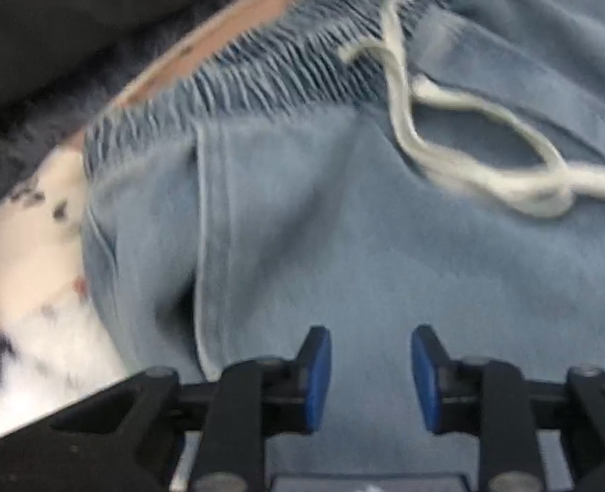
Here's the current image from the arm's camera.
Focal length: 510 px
**Question:** Compute the depth of the gathered waistband at 305,39 in camera coordinates. Round it. Say it as you would aloud.
**Answer:** Twenty-five centimetres.

**Question:** Report the depth value at the blue pants at 509,256. Round it. Say it as you would aloud.
**Answer:** Twenty-one centimetres.

**Question:** what depth is the surface at 529,39 at
Round it. Say it as you would aloud.
**Answer:** Twenty-seven centimetres.

**Question:** Quick one: depth of the surface at 146,248? Round it. Say it as you would aloud.
**Answer:** Seventeen centimetres.

**Question:** I'm trying to figure out how much farther back the surface at 235,25 is than the surface at 54,361. Any idea? Round it. Say it as you would aloud.
**Answer:** Twelve centimetres.

